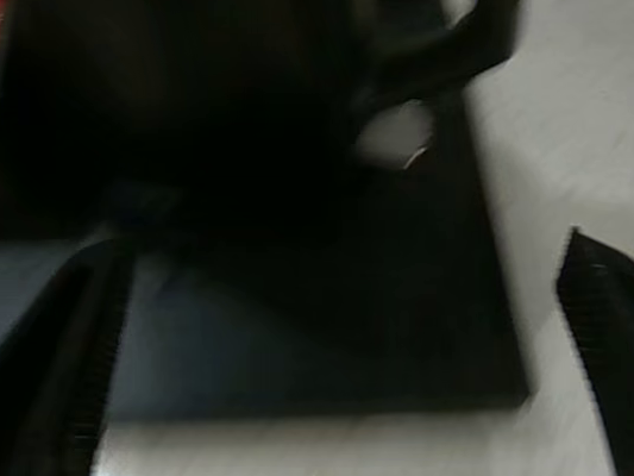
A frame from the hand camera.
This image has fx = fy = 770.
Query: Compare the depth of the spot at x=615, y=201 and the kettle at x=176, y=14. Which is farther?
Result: the spot at x=615, y=201
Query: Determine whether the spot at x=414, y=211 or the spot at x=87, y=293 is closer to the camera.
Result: the spot at x=87, y=293
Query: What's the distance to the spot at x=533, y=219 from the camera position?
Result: 11.9 inches
